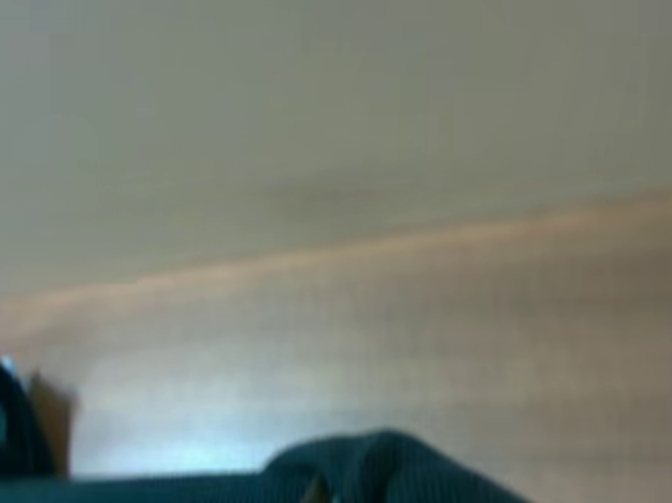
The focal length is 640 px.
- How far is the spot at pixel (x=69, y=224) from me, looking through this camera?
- The range from the camera to the spot at pixel (x=69, y=224) is 684 millimeters.
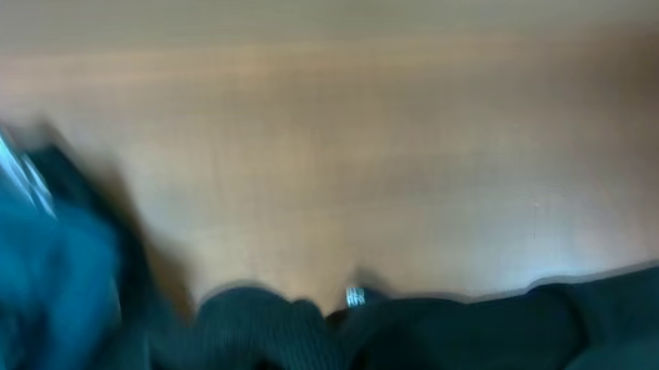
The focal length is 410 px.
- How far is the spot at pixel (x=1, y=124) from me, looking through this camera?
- The range from the camera to the spot at pixel (x=1, y=124) is 457 millimeters.
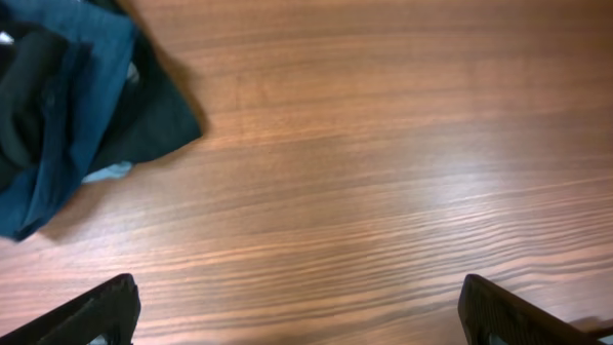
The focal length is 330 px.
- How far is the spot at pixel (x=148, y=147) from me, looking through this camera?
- The range from the camera to the spot at pixel (x=148, y=147) is 386 millimeters.
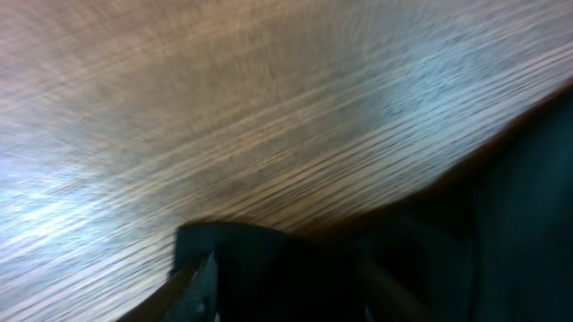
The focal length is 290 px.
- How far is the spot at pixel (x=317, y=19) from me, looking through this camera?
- The range from the camera to the spot at pixel (x=317, y=19) is 113 millimeters.
